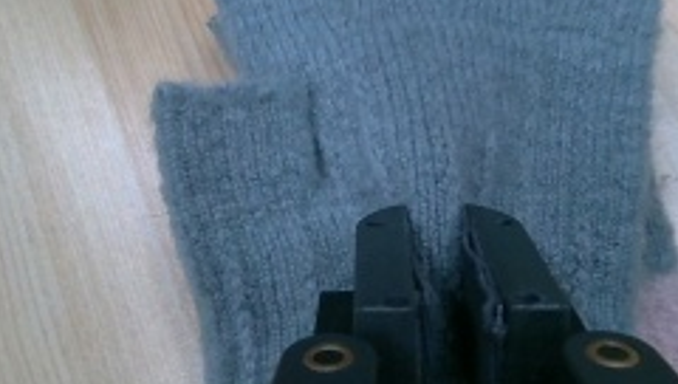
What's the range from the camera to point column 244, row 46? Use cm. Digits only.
14.0

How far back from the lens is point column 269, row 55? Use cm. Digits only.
13.7

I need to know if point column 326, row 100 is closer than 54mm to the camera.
No.

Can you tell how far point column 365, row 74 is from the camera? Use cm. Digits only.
12.7

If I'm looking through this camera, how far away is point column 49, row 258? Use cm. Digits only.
15.9

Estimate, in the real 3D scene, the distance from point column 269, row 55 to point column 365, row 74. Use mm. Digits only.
24

